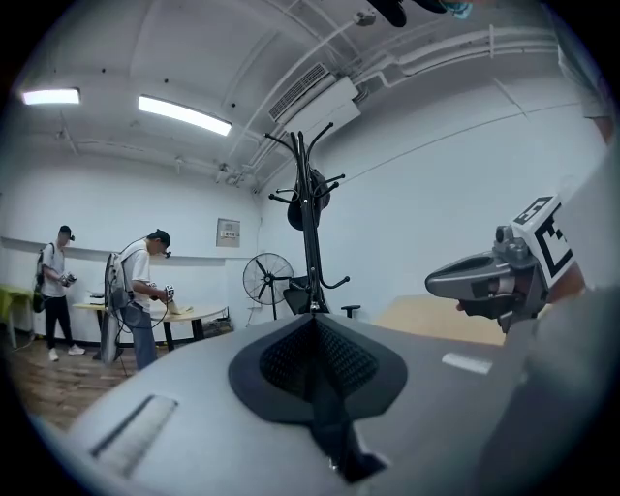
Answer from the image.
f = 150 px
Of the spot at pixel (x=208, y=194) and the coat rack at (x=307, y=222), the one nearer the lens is the coat rack at (x=307, y=222).
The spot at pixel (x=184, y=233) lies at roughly 1.92 m from the camera.
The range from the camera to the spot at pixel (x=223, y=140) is 1.81 m.
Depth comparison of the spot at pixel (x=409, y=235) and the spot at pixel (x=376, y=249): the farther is the spot at pixel (x=376, y=249).
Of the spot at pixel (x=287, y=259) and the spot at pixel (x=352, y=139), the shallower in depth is the spot at pixel (x=352, y=139).
